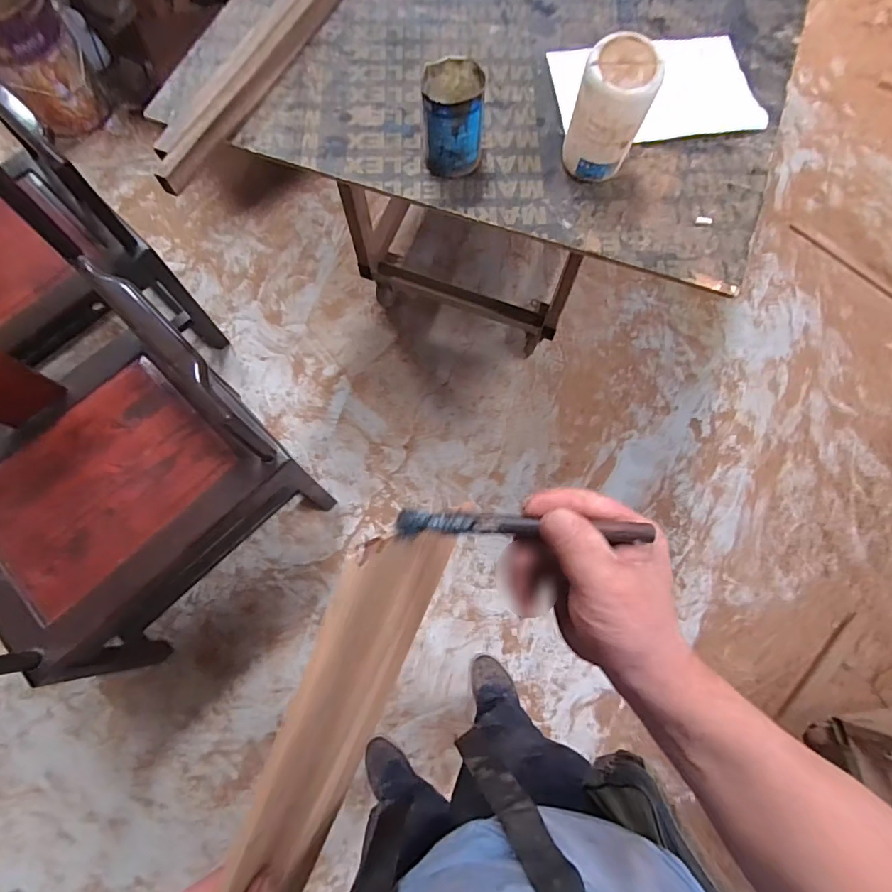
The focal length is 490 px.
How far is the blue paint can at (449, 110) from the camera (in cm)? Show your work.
Endpoints: (453, 57), (453, 178)
True span ≈ 16.7 cm
Span in the image = 178 − 57 = 121 px
Depth = focal length × true span ÷ span in the image = 490 × 16.7 ÷ 121 = 67.6 cm
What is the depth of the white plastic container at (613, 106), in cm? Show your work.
Endpoints: (640, 33), (575, 179)
True span ≈ 20.9 cm
Span in the image = √((640 − 575)² + (179 − 33)²) = 160 px
Depth = focal length × true span ÷ span in the image = 490 × 20.9 ÷ 160 = 64.0 cm
